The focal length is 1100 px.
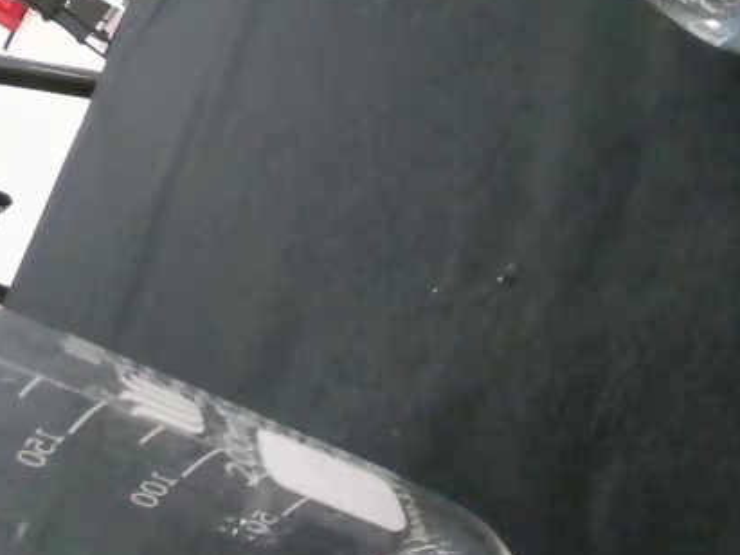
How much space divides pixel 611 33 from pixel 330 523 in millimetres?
108

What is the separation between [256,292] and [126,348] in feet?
0.318

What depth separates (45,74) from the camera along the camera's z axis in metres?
0.725

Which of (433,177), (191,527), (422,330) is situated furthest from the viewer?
(433,177)

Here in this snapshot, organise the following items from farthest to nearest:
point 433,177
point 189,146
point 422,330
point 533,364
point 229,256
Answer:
1. point 189,146
2. point 229,256
3. point 433,177
4. point 422,330
5. point 533,364

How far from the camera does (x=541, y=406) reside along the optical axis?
16.0 centimetres

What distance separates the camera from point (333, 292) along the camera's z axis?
0.798 feet

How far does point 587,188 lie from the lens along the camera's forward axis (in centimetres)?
17.6

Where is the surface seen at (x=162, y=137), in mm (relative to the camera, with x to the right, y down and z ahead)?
(-85, -58, 462)

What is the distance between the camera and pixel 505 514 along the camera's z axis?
156 mm

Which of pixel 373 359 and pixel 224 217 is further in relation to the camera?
pixel 224 217

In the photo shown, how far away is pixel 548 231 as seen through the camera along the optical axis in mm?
181

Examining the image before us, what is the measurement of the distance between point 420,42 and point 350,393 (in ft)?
0.320

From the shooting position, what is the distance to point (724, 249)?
142 mm

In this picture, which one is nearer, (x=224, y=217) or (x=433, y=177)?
(x=433, y=177)

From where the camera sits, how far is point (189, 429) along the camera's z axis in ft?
0.400

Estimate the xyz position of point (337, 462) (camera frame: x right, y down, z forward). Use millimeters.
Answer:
(-4, 23, 137)

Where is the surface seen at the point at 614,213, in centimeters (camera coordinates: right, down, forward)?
(3.7, -1.0, 16.7)

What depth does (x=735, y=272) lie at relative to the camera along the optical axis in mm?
139

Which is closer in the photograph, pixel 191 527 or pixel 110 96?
pixel 191 527

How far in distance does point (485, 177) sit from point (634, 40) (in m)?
0.038

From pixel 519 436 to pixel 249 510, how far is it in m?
0.054
